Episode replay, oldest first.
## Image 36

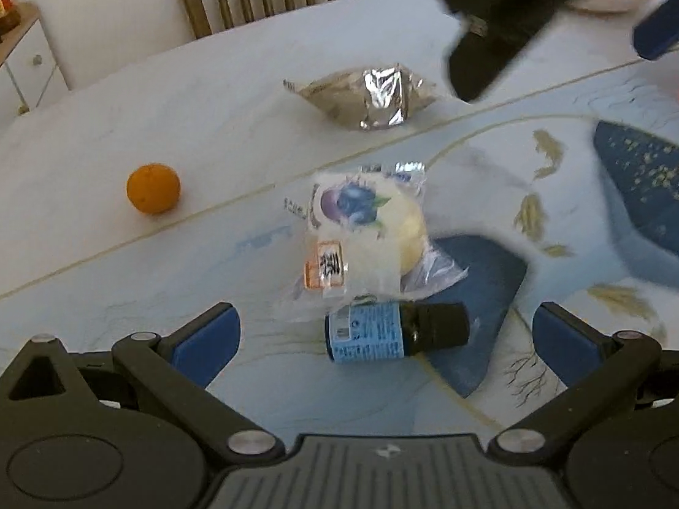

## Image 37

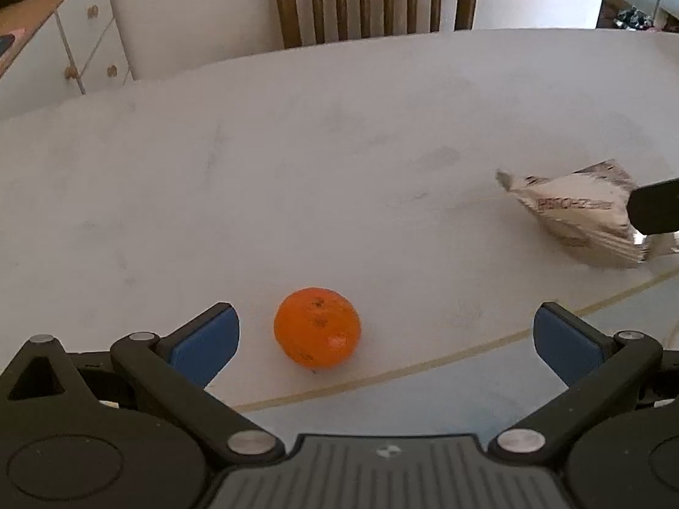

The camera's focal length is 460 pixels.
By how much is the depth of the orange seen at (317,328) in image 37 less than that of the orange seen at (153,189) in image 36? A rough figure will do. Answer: 9 centimeters
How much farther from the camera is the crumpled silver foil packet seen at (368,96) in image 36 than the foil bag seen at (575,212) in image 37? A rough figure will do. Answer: 8 centimeters
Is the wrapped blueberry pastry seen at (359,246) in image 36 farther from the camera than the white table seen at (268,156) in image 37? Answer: No
